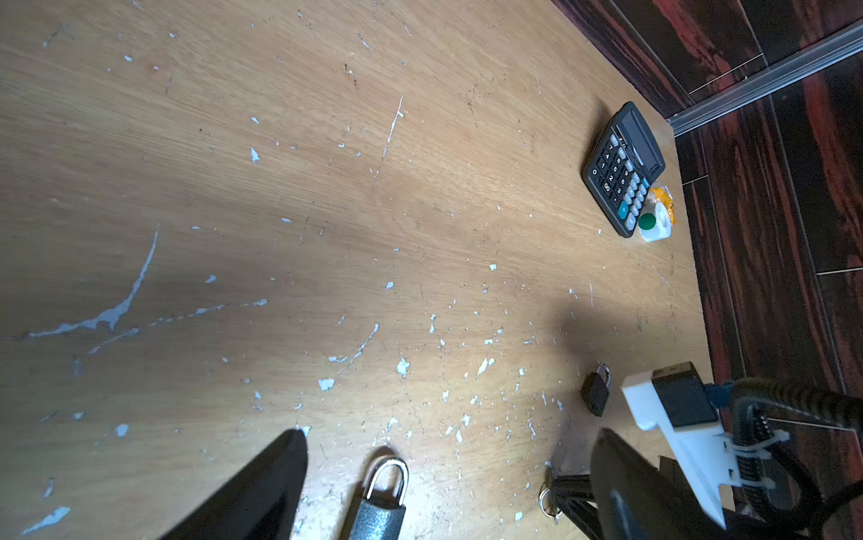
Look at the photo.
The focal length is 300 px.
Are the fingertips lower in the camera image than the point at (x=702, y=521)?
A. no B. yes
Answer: A
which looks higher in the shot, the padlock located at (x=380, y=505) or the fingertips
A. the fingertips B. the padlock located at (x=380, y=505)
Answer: A
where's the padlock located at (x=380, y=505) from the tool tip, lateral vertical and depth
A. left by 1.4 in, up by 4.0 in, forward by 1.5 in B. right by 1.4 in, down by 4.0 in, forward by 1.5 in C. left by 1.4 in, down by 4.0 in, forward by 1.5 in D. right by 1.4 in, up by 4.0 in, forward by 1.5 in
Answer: C
